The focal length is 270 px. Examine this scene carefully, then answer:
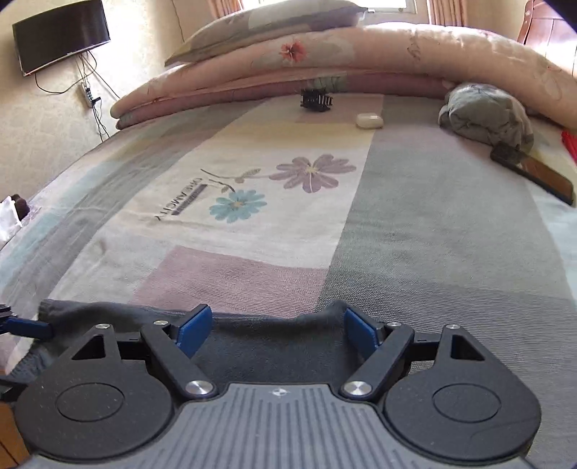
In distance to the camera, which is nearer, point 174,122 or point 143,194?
point 143,194

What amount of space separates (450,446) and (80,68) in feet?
7.121

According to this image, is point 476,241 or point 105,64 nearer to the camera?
point 476,241

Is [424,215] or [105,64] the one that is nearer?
[424,215]

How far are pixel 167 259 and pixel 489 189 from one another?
0.386 meters

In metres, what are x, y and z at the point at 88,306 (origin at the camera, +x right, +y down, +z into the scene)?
(-0.160, 0.049, 0.180)

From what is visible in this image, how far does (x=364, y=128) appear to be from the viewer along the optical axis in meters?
0.426

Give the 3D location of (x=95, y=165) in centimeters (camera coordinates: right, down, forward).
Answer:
(-60.3, -27.2, 70.0)

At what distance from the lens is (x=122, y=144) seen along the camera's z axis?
781 millimetres

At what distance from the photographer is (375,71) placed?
1.850 ft

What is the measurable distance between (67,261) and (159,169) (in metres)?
0.250

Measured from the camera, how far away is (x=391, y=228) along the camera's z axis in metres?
0.238

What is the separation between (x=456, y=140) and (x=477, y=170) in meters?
0.099

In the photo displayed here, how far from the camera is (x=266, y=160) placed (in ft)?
1.323

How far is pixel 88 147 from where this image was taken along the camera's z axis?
1408 millimetres

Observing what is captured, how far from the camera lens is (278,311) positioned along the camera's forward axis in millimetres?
199

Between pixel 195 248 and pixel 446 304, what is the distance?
242mm

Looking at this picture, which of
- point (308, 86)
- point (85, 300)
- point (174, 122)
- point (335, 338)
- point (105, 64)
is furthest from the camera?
point (105, 64)

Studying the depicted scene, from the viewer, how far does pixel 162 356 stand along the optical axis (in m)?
0.069

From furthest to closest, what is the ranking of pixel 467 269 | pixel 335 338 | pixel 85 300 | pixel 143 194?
1. pixel 143 194
2. pixel 85 300
3. pixel 467 269
4. pixel 335 338

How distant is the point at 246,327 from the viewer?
0.162m

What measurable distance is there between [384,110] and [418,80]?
194 mm

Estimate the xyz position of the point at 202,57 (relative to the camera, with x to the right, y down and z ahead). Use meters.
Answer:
(-0.277, -0.682, 0.760)
